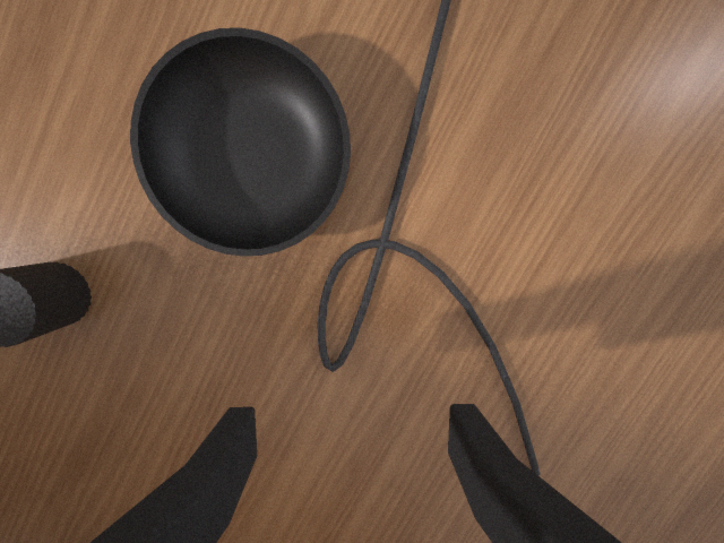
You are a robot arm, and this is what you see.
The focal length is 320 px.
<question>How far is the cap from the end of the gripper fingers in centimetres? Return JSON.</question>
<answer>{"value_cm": 14.3}</answer>
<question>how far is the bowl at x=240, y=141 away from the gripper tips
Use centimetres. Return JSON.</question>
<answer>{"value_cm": 13.5}</answer>
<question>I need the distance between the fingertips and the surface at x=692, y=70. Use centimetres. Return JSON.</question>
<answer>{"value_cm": 22.8}</answer>
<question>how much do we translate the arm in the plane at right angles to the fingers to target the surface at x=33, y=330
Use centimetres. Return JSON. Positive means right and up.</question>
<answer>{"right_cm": -13.6, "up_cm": 3.0}</answer>
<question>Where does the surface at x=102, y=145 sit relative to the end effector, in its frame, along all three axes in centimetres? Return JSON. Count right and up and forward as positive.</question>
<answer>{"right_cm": -11.8, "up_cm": 11.2, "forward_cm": 5.5}</answer>
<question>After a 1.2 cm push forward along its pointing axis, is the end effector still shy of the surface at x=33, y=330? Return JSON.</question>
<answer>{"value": true}</answer>
